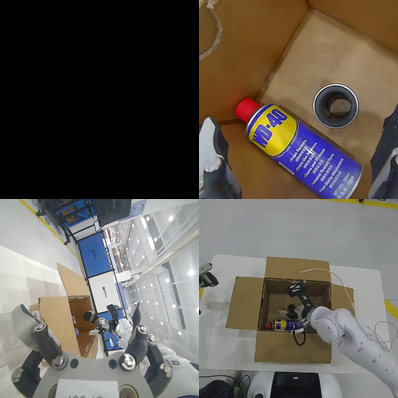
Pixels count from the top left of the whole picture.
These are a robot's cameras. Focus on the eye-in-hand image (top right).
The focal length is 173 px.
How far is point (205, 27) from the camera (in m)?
0.151
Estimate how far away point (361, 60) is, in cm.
24.7
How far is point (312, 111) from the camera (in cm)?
27.0
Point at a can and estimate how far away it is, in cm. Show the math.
Location: (303, 155)
Endpoints: (253, 113), (353, 191)
Size in pixels = sqrt((353 - 253)**2 + (191 - 113)**2) = 127 px
Actual size ~ 15.7 cm
Distance = focal length * actual size / size in pixels = 173 * 15.7 / 127 = 21.4 cm
